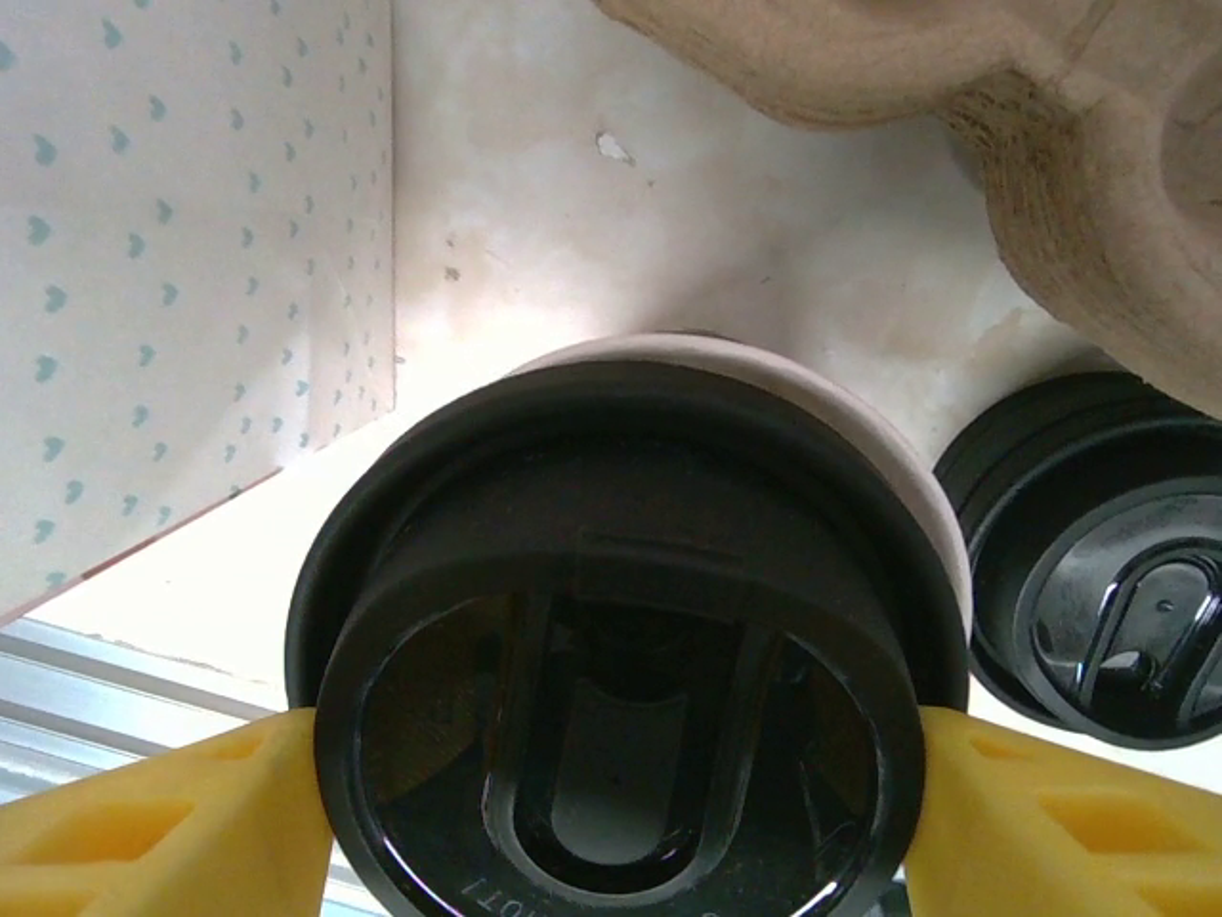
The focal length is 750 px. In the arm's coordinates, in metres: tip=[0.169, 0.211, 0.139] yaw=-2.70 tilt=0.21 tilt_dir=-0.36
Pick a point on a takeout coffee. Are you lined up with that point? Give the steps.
Takeout coffee: pixel (611, 669)
Going straight down, the gripper lands at: (616, 750)
Error right in the image ≈ 0.000 m
Error up in the image ≈ 0.017 m
Image right, in the arm's axes = (cos(yaw), sin(yaw)) = (cos(-2.70), sin(-2.70)) = (-0.904, -0.427)
Image up, in the arm's axes = (-sin(yaw), cos(yaw)) = (0.427, -0.904)
Move = error right · image right + error up · image up = 0.000 · (-0.904, -0.427) + 0.017 · (0.427, -0.904) = (0.007, -0.015) m
New position = tip + move = (0.169, 0.211) + (0.007, -0.015) = (0.176, 0.196) m
Length of the move = √(0.007² + (-0.015)²) = 0.017 m
Lined up (within 0.02 m)? 0.017 < 0.02, so yes
